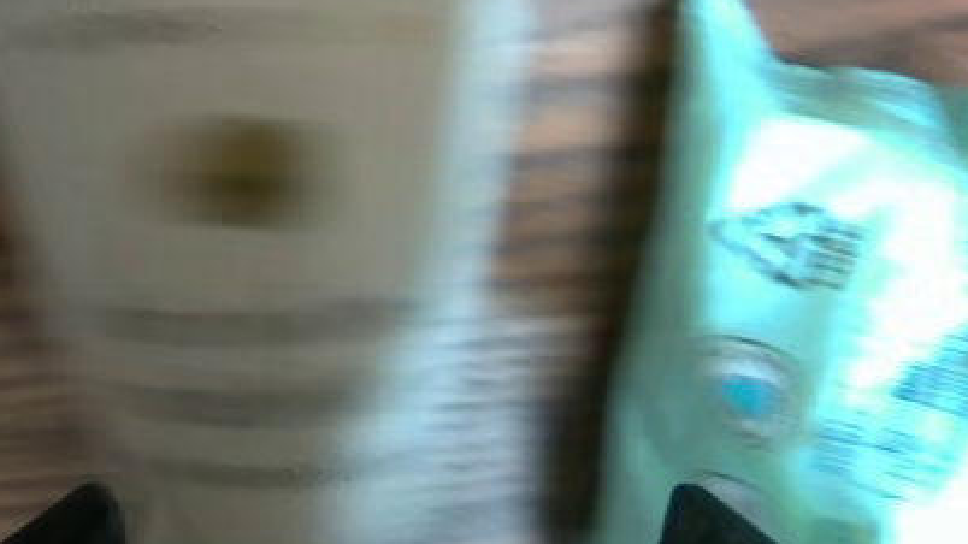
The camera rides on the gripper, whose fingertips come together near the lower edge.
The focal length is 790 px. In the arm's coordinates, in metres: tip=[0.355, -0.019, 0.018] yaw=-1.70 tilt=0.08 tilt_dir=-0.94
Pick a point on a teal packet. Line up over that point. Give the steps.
Teal packet: pixel (875, 374)
Spot straight below the gripper: (364, 402)
Gap right in the image: about 0.054 m
Gap up in the image: about 0.023 m
Image right, in the arm's axes = (cos(yaw), sin(yaw)) = (cos(-1.70), sin(-1.70)) = (-0.129, -0.992)
Image up, in the arm's axes = (-sin(yaw), cos(yaw)) = (0.992, -0.129)
Move = gap right * image right + gap up * image up = 0.054 * (-0.129, -0.992) + 0.023 * (0.992, -0.129) = (0.016, -0.057) m
Target = tip + move = (0.355, -0.019) + (0.016, -0.057) = (0.371, -0.076) m
Length of the move = sqrt(0.016^2 + (-0.057)^2) = 0.059 m
Lined up before moving (within 0.02 m)? 0.059 >= 0.02, so no
